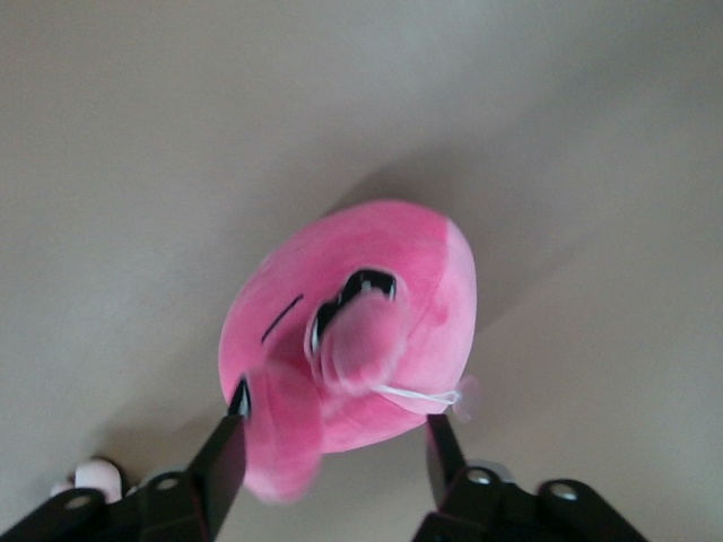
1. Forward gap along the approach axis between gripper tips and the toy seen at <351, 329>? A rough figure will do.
2 centimeters
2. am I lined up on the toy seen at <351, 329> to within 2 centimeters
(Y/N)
N
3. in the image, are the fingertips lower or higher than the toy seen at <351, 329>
lower
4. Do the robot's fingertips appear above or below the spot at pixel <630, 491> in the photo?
above
